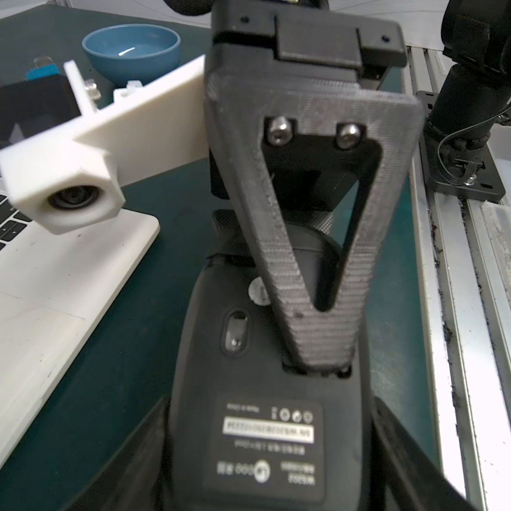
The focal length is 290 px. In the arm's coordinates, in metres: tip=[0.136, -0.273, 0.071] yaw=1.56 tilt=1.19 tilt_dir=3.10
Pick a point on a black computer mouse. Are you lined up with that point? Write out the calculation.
Black computer mouse: pixel (264, 339)
Spot straight below the gripper: (271, 413)
Error right in the image ~ -0.004 m
Error up in the image ~ 0.012 m
Image right, in the arm's axes = (cos(yaw), sin(yaw)) = (cos(1.56), sin(1.56)) = (0.011, 1.000)
Image up, in the arm's axes = (-sin(yaw), cos(yaw)) = (-1.000, 0.011)
Move = error right * image right + error up * image up = -0.004 * (0.011, 1.000) + 0.012 * (-1.000, 0.011) = (-0.012, -0.004) m
Target = tip + move = (0.136, -0.273) + (-0.012, -0.004) = (0.124, -0.277) m
Distance to move = sqrt((-0.012)**2 + (-0.004)**2) = 0.013 m
Lined up (within 0.02 m)? 0.013 < 0.02, so yes
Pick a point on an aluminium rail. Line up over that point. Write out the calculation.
Aluminium rail: pixel (488, 311)
Spot straight below the gripper: (271, 413)
Error right in the image ~ 0.157 m
Error up in the image ~ 0.079 m
Image right, in the arm's axes = (cos(yaw), sin(yaw)) = (cos(1.56), sin(1.56)) = (0.011, 1.000)
Image up, in the arm's axes = (-sin(yaw), cos(yaw)) = (-1.000, 0.011)
Move = error right * image right + error up * image up = 0.157 * (0.011, 1.000) + 0.079 * (-1.000, 0.011) = (-0.077, 0.158) m
Target = tip + move = (0.136, -0.273) + (-0.077, 0.158) = (0.059, -0.115) m
Distance to move = sqrt((-0.077)**2 + 0.158**2) = 0.176 m
Lined up already (within 0.02 m)? 0.176 >= 0.02, so no
